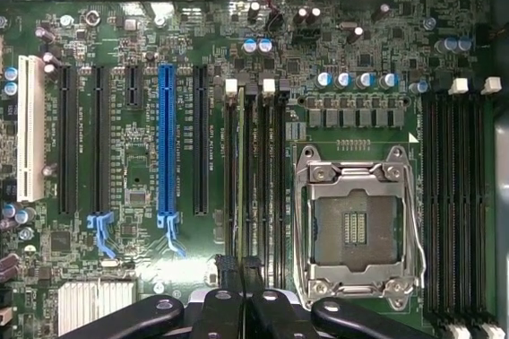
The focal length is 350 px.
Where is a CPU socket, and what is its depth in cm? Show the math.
Location: (358, 248)
Edges: (358, 296), (360, 161)
Apparent span = sqrt((360 - 358)**2 + (296 - 161)**2) = 135 px
Actual span ~ 8.4 cm
Depth = focal length * actual span / apparent span = 350 * 8.4 / 135 = 21.8 cm
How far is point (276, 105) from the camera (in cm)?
21.9
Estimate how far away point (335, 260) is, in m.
0.218
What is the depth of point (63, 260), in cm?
21.9
